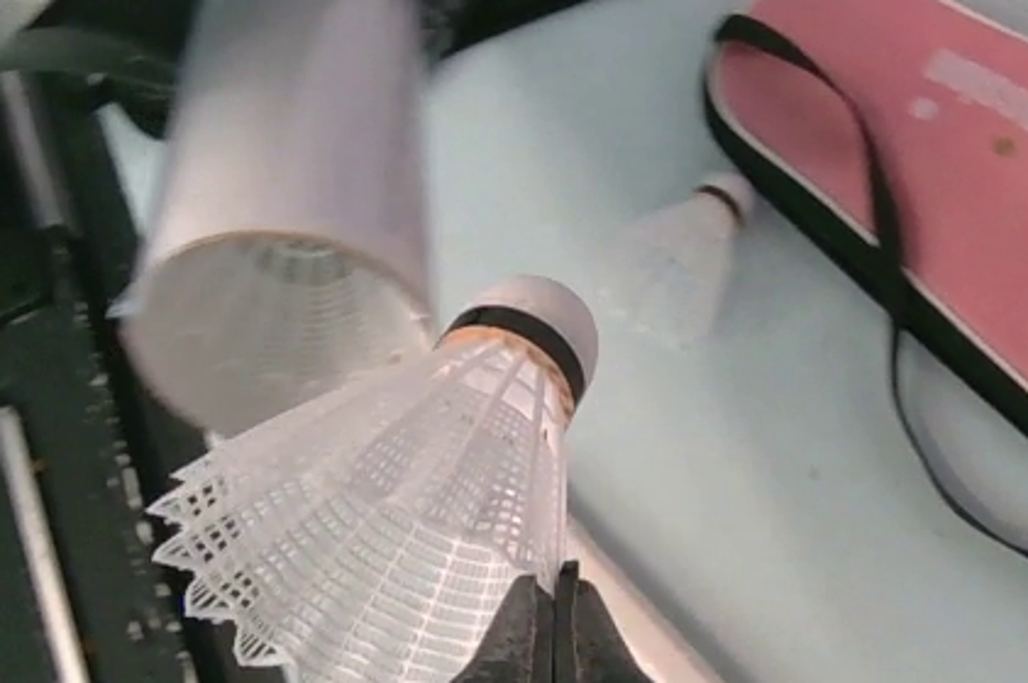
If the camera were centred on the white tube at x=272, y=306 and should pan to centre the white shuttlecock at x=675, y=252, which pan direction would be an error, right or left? left
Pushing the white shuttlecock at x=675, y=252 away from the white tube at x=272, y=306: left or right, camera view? right
